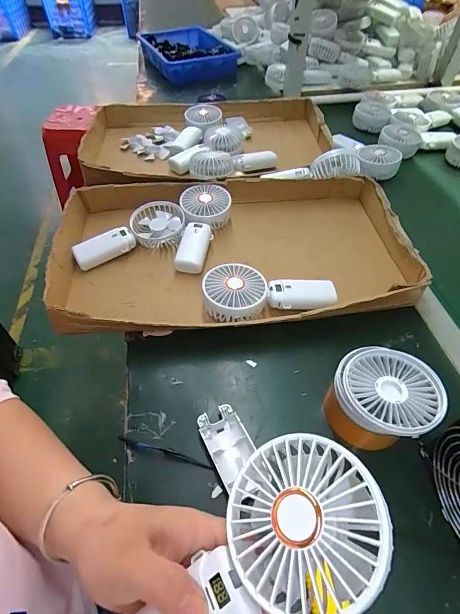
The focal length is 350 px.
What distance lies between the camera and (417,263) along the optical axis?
1.602ft

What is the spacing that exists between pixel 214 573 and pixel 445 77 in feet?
4.180

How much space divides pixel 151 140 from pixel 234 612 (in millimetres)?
846

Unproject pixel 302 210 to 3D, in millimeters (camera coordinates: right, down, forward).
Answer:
(141, -188, 680)

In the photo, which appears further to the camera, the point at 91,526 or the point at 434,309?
the point at 434,309

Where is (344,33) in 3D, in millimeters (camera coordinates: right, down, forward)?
(345, -826, 1054)

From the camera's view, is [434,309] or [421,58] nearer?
[434,309]

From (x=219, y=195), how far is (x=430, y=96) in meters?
0.744

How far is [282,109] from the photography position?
0.879 m

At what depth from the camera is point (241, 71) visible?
116.1cm

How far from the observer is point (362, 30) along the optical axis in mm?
1057

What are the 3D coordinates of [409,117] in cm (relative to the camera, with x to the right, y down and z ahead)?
(42.3, -44.7, 82.4)

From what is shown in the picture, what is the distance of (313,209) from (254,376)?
0.392 m

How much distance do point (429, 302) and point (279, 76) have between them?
797 millimetres

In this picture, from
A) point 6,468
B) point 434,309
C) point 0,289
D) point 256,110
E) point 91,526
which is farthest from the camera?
point 0,289

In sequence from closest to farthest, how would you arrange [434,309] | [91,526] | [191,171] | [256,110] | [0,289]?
[91,526] → [434,309] → [191,171] → [256,110] → [0,289]

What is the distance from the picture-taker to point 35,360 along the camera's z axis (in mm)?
1315

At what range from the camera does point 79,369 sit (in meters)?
1.281

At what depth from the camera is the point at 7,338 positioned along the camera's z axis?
1.214m

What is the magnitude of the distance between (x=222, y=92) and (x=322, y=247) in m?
0.663

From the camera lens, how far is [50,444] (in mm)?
318

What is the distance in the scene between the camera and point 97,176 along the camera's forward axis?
661 mm

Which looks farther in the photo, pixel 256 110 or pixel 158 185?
pixel 256 110
